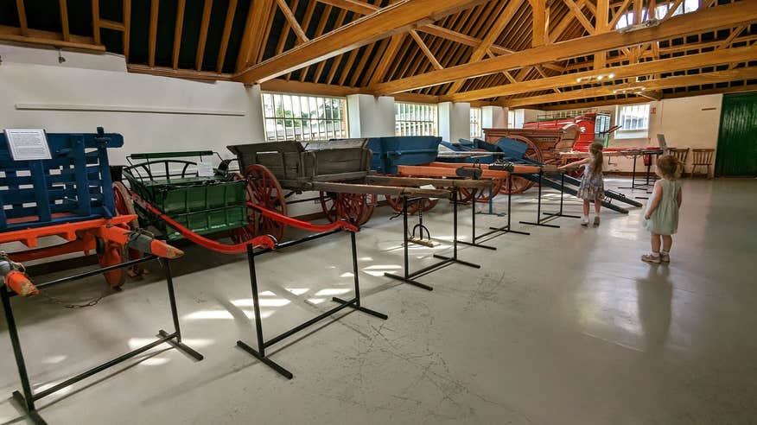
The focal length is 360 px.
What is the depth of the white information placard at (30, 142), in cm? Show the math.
Edge pixels: (4, 130), (51, 158)
Physical span ≈ 41.9 cm
Span in the image = √((51 − 4)² + (158 − 130)²) = 55 px
Distance = focal length × physical span / span in the image = 360 × 41.9 / 55 = 274.3 cm
